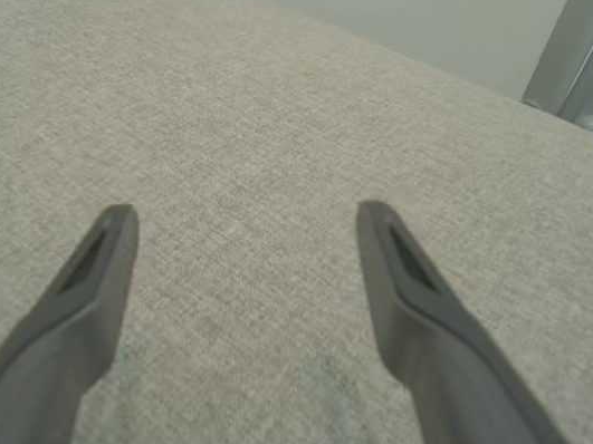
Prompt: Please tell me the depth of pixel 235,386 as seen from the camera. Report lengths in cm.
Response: ~12.3 centimeters

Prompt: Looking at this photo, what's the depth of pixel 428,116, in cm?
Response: ~22.8 centimeters

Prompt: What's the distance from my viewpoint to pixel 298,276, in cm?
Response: ~15.0 centimeters

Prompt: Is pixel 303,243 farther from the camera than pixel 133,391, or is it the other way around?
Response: pixel 303,243

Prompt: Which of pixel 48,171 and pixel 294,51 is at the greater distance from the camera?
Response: pixel 294,51

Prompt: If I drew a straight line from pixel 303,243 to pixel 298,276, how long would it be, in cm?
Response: ~1.2 centimeters

